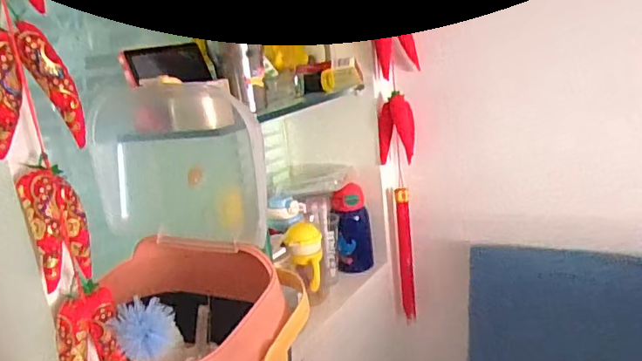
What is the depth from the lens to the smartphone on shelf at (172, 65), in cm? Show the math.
Edges: (125, 69), (206, 62)
Physical size across the line of sight: about 12.7 cm
Size in pixels = sqrt((206 - 125)^2 + (69 - 62)^2) = 81 px
Focal length: about 540 px
Distance from the camera = focal length * physical size / size in pixels = 540 * 12.7 / 81 = 84.7 cm
